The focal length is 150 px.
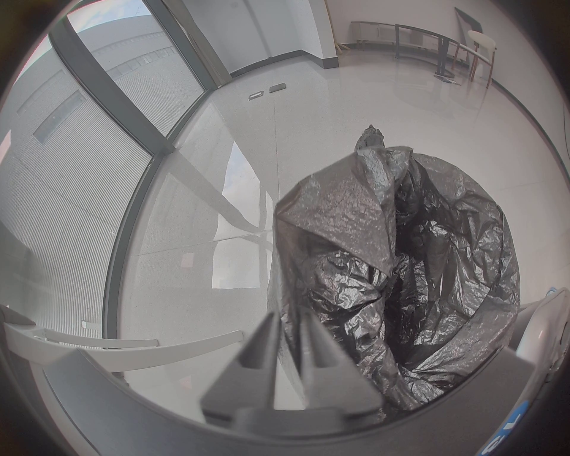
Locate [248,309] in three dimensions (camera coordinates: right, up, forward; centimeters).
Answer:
(-8.6, -19.5, 33.6)

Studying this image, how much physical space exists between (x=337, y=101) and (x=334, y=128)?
26.1 cm

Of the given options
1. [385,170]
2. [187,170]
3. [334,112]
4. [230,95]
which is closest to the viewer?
[385,170]

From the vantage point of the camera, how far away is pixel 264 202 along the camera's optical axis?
452 mm

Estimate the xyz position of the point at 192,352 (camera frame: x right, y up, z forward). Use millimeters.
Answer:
(-144, -194, 176)

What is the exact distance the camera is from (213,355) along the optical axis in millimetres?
305

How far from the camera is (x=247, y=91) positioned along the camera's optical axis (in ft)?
3.391

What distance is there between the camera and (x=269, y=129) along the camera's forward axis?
62.3cm

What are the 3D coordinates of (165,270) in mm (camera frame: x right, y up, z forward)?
(-431, -154, 459)

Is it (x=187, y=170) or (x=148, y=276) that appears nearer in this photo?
(x=148, y=276)

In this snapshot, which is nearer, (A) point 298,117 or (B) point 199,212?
(B) point 199,212

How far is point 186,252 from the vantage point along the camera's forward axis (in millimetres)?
462

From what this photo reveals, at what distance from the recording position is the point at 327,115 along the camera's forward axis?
562 mm

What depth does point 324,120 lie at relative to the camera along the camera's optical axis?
55.2 cm

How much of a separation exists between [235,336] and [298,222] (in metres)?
0.337

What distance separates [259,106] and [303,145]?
586 millimetres

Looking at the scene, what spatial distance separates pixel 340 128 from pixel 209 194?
564mm

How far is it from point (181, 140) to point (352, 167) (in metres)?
1.352

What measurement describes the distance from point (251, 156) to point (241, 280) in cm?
45.9

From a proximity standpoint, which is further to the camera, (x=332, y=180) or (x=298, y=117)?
(x=298, y=117)

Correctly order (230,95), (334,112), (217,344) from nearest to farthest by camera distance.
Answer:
(217,344) → (334,112) → (230,95)

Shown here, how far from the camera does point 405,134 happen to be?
41.3cm

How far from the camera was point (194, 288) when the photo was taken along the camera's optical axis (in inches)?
15.68
